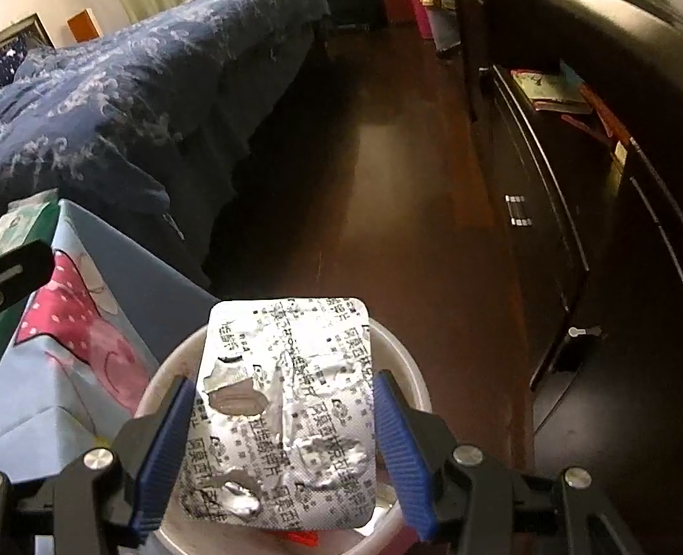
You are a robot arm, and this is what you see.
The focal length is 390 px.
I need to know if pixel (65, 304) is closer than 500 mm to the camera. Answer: Yes.
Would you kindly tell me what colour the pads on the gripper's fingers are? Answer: They are blue.
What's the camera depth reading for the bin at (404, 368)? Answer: Roughly 255 mm.
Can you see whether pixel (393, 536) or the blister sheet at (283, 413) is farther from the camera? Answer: Pixel (393, 536).
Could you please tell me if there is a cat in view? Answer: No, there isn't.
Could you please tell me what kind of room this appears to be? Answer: It appears to be a bedroom with a dark, shiny floor.
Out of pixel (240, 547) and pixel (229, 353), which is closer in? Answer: Pixel (229, 353).
